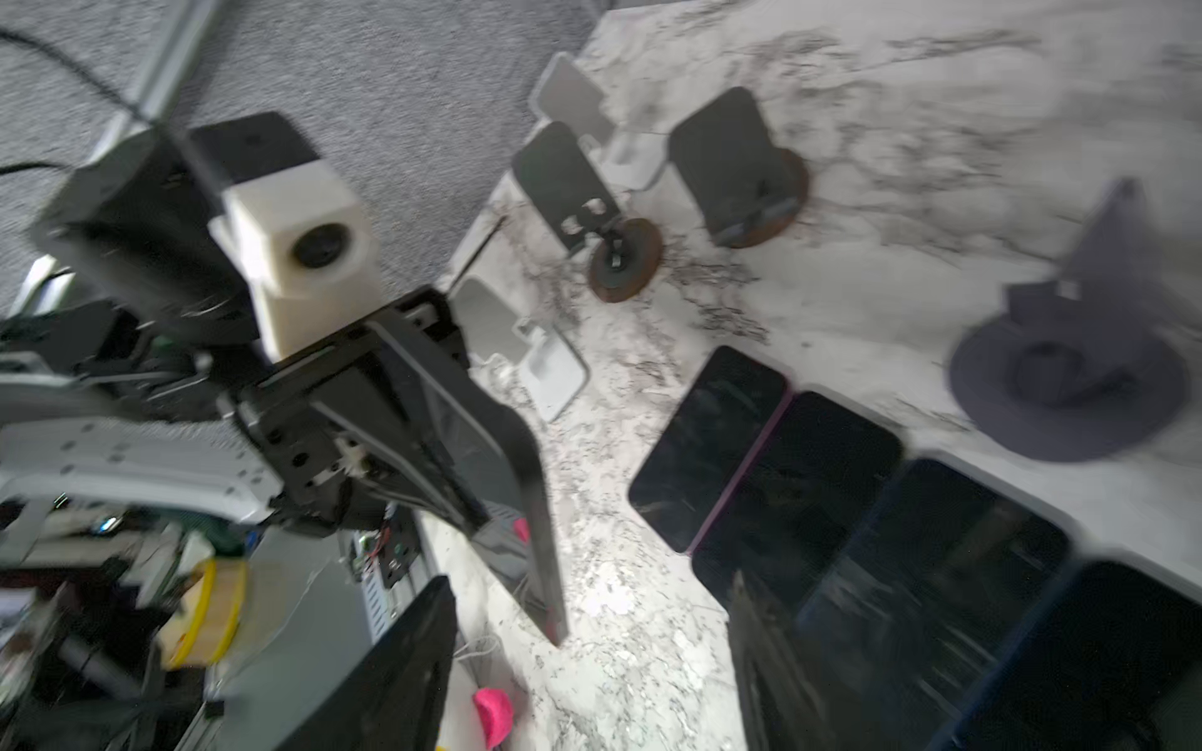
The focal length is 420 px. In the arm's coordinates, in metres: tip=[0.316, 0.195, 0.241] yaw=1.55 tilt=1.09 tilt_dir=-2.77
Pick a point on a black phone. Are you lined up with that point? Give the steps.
Black phone: pixel (732, 405)
Spot straight below the gripper: (799, 600)
Error right in the picture ≈ -0.017 m
Error up in the picture ≈ 0.123 m
Picture right, in the arm's axes = (cos(yaw), sin(yaw)) = (cos(1.55), sin(1.55)) = (0.021, 1.000)
Picture up, in the arm's axes = (-sin(yaw), cos(yaw)) = (-1.000, 0.021)
Move = error right × picture right + error up × picture up = -0.017 × (0.021, 1.000) + 0.123 × (-1.000, 0.021) = (-0.123, -0.014) m
New position = tip + move = (0.316, 0.195) + (-0.123, -0.014) = (0.193, 0.181) m
Length of the move = √((-0.123)² + (-0.014)²) = 0.124 m
Lined up (within 0.02 m)? 0.124 ≥ 0.02, so no
